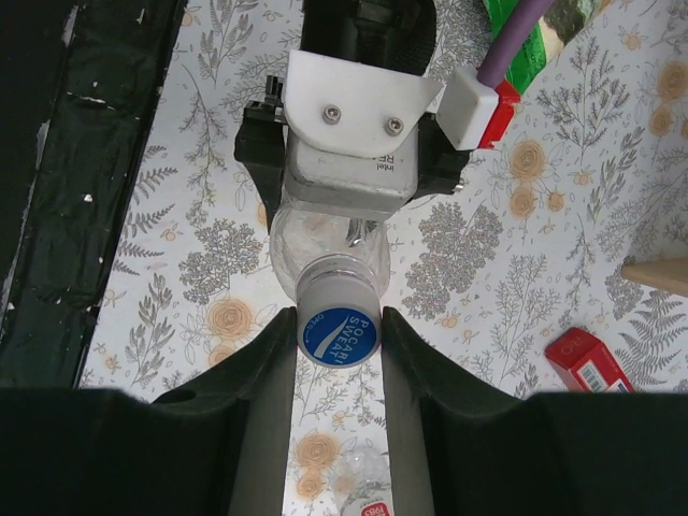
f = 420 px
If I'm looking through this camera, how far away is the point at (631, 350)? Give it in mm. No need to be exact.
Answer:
Approximately 501 millimetres
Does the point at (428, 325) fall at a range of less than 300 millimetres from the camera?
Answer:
No
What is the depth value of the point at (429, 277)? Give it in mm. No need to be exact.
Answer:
Approximately 423 millimetres
